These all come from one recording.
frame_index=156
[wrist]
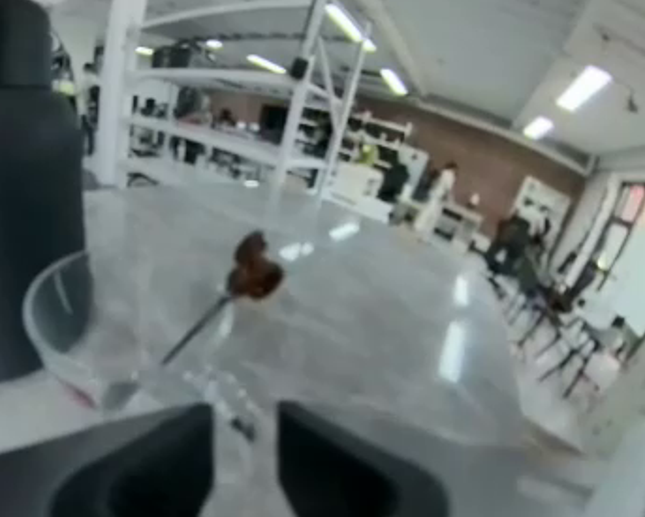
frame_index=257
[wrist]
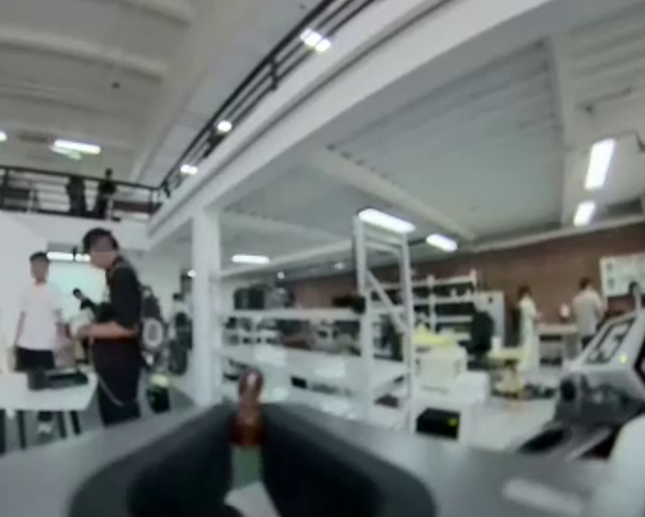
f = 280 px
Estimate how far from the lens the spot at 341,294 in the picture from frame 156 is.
The depth is 35.1 cm.
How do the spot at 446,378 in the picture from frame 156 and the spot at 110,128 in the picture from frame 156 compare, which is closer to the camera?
Pretty sure it's the spot at 446,378 in the picture from frame 156.
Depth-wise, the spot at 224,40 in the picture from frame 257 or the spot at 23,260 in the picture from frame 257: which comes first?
Closer: the spot at 23,260 in the picture from frame 257
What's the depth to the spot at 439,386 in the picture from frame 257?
213.6 cm from the camera.
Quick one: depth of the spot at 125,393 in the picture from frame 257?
115.6 cm, roughly.
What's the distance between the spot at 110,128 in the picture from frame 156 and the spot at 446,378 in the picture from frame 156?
Best guess: 303.6 cm.
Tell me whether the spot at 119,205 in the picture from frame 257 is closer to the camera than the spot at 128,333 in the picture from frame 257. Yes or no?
no
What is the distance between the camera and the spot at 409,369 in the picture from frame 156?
About 26.8 cm.
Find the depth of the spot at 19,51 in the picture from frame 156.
Depth: 6.5 cm.
